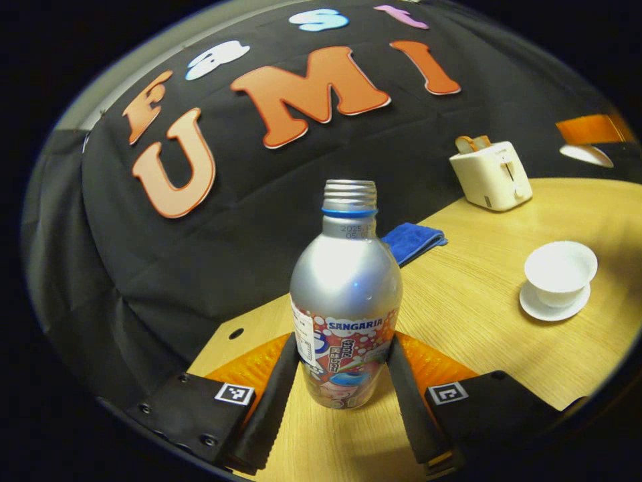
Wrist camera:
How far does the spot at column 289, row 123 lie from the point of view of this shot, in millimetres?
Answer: 479mm
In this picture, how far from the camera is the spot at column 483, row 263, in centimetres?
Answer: 27.7cm
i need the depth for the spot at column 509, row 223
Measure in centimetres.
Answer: 32.2cm
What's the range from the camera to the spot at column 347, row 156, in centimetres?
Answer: 52.2cm
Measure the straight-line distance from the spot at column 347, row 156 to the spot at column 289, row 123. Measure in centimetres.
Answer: 18.8cm
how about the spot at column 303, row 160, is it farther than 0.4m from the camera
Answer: Yep
